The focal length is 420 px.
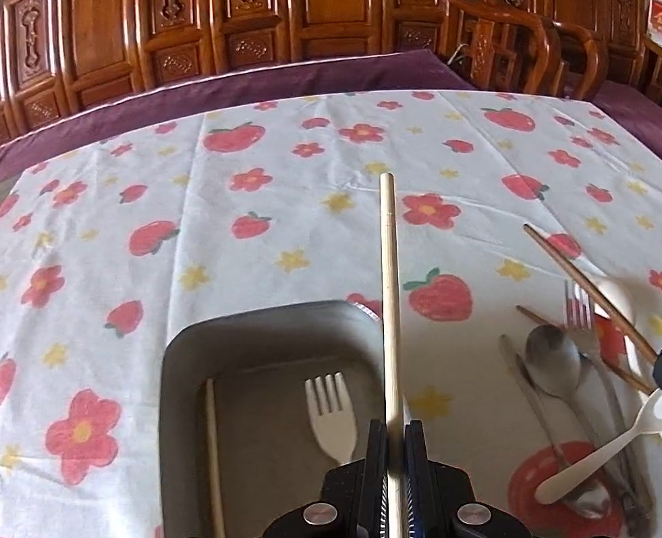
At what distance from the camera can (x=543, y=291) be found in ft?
0.991

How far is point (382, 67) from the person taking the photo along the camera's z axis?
1011 mm

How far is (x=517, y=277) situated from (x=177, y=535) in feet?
0.986

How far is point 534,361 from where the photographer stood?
9.60 inches

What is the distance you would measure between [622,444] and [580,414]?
37 mm

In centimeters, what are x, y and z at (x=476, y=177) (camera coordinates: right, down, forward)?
(15.3, -10.2, 42.1)

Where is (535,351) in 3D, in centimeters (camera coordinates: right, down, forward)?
(13.5, 5.2, 24.6)

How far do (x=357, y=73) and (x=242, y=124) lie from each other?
0.570 meters

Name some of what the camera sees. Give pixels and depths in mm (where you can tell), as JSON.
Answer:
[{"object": "metal fork", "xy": [582, 309], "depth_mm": 273}, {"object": "knife", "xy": [536, 395], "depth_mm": 238}, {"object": "white plastic fork", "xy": [334, 418], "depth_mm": 226}, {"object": "grey metal tray", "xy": [181, 356], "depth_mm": 222}, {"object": "metal spoon", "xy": [550, 356], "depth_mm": 245}, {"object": "pale wooden chopstick", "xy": [389, 289]}]

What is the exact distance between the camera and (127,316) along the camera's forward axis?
1.007 feet

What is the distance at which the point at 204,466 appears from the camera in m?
0.214

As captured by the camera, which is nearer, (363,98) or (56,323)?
(56,323)

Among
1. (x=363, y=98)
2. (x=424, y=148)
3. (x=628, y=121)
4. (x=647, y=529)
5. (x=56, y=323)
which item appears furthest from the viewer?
(x=628, y=121)

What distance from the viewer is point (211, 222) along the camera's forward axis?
382 millimetres

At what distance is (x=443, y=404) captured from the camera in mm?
240

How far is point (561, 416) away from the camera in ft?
0.738

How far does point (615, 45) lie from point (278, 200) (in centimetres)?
150.1

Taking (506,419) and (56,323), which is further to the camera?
(56,323)
